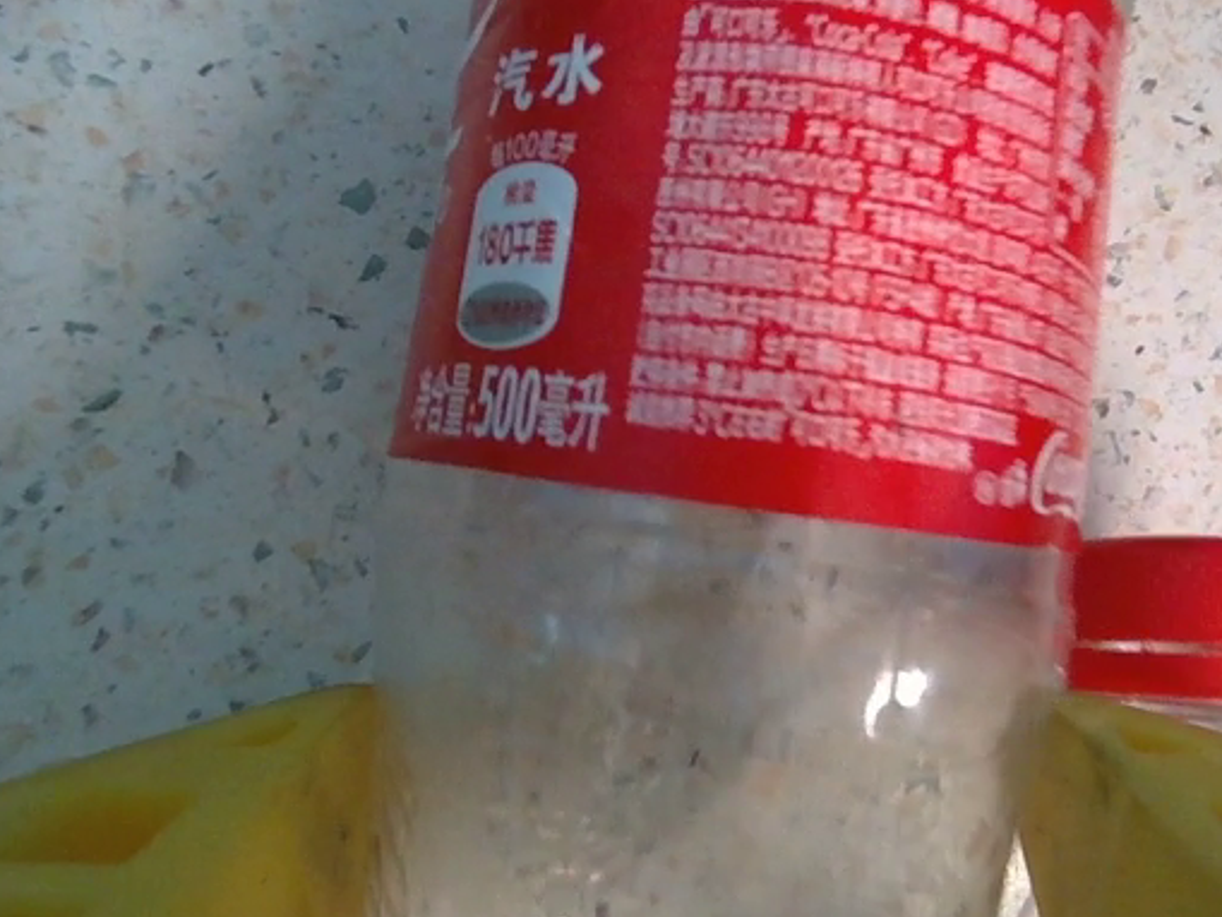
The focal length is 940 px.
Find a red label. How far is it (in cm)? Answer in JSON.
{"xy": [767, 253], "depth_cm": 7.0}
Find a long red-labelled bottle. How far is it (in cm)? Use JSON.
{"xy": [740, 447], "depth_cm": 6.9}
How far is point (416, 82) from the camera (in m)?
0.118
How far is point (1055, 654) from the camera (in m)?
0.082
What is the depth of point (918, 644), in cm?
7.2
